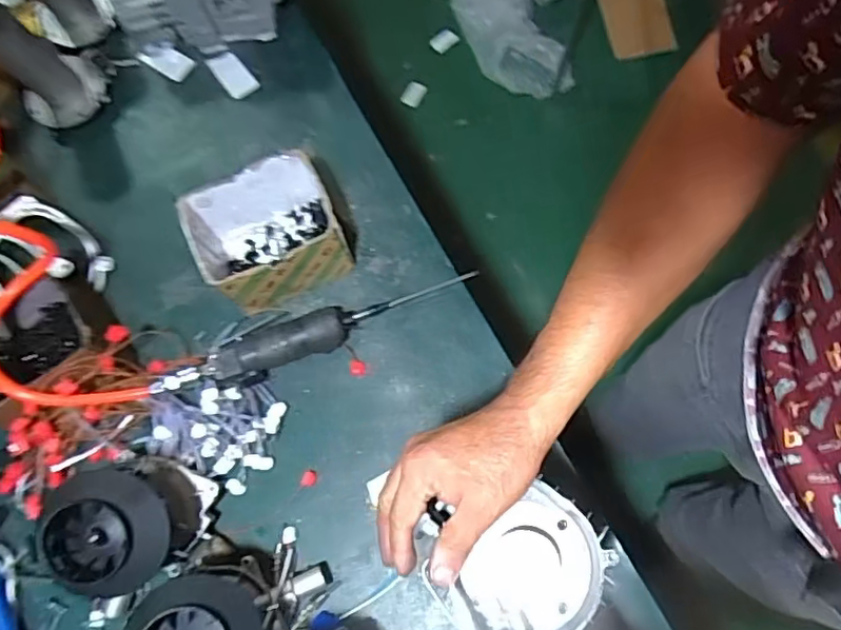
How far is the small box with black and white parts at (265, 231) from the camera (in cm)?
67.0
